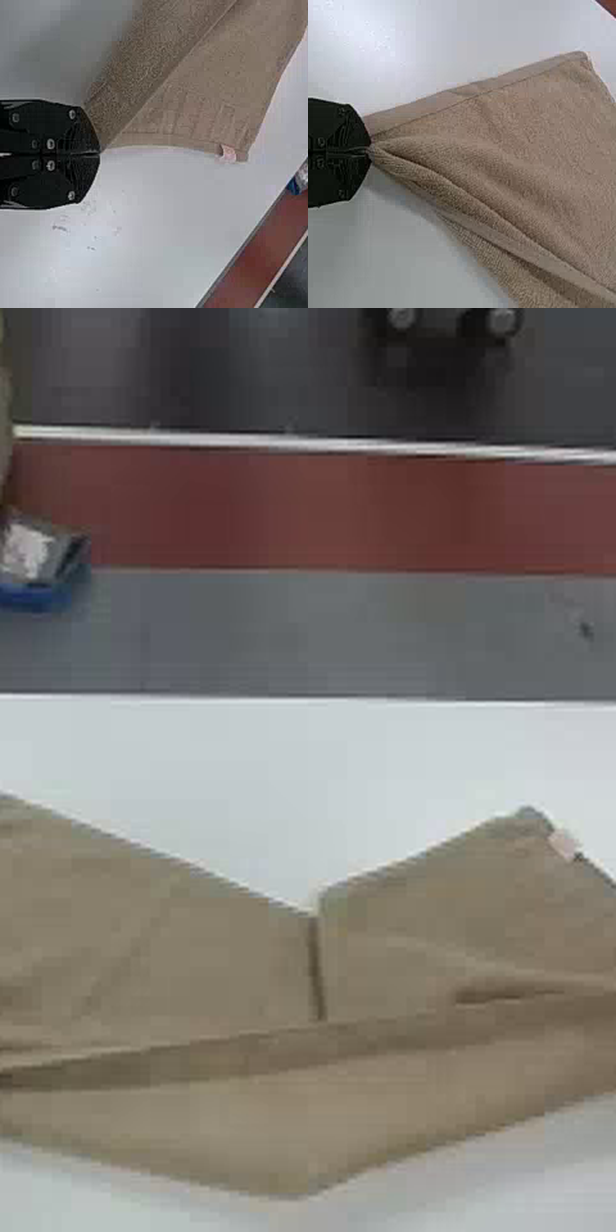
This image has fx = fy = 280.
Could you check which is nearer to the camera, the spot at (184, 163) or the spot at (117, 40)?
1: the spot at (117, 40)
2: the spot at (184, 163)
1
From where this photo was taken, how far away is the spot at (152, 144)?
1: 0.202 meters
2: 0.901 meters
3: 0.548 meters
4: 0.333 meters
4
What depth would a depth sensor at the camera report for the towel at (199, 96)?
1: 0.344 meters
2: 0.553 meters
1
Tell me the distance from the viewpoint to the spot at (147, 114).
1: 0.317 meters
2: 0.538 meters
1
what depth is the spot at (109, 193) at
1: 0.076 meters
2: 0.158 meters
3: 0.689 meters
4: 0.330 meters
4
Estimate the camera's range to the spot at (220, 248).
1: 0.179 meters
2: 0.291 meters
3: 0.473 meters
3
So how far is the towel at (199, 96) from the spot at (109, 193)?
1: 0.333 meters
2: 0.158 meters
2
Distance from camera to the spot at (125, 230): does it exceed 0.23 meters?
1: No
2: Yes
2
